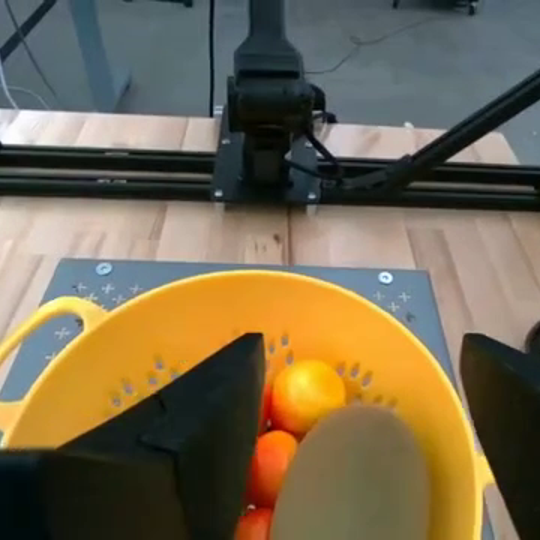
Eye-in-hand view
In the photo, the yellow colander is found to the left of the gripper.
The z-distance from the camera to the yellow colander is 7.7 inches.
